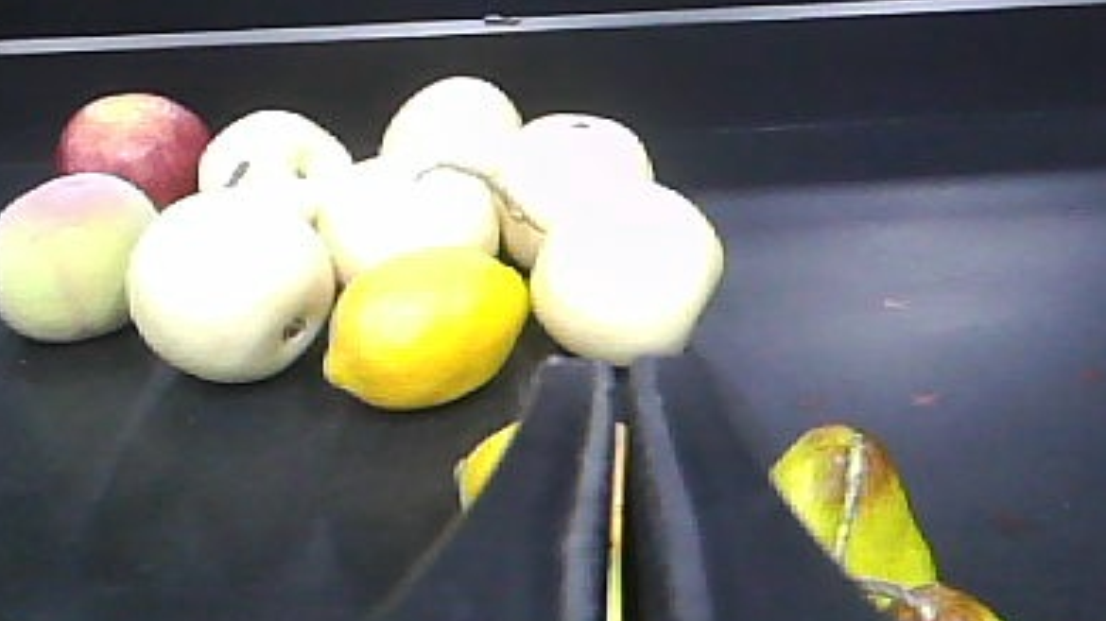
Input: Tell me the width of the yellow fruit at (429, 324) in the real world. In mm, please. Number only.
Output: 80
